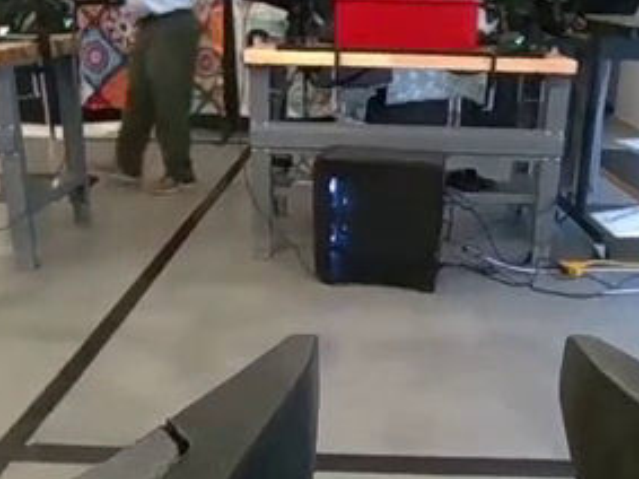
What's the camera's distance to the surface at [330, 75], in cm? The surface at [330, 75] sits about 286.1 cm away.
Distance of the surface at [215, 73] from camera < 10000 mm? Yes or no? Yes.
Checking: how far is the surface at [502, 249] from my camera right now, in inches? I'd estimate 121.1 in.
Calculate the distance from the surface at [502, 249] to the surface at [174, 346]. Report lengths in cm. Best guess: 145.1 cm.
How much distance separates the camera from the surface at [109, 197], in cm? The surface at [109, 197] sits about 396.2 cm away.
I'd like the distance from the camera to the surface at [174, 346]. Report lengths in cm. About 238.8 cm from the camera.
